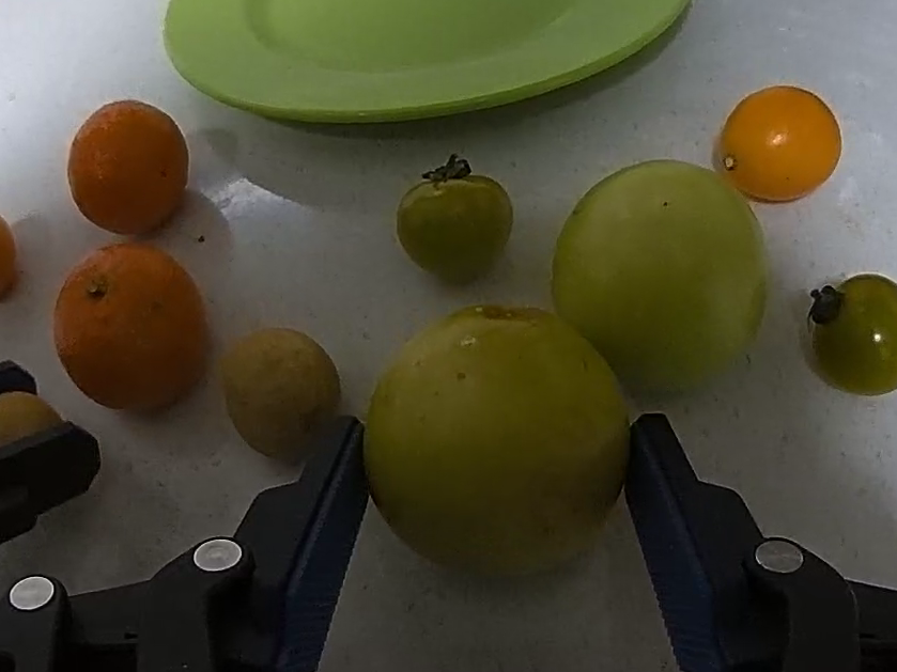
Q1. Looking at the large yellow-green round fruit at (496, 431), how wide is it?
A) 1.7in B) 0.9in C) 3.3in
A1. A) 1.7in

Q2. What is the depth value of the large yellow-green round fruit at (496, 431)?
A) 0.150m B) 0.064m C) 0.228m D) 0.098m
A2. D) 0.098m

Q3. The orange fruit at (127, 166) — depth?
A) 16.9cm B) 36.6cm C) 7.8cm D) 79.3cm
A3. A) 16.9cm

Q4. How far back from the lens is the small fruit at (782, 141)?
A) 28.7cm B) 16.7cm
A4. B) 16.7cm

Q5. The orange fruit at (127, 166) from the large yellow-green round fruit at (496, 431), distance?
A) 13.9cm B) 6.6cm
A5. A) 13.9cm

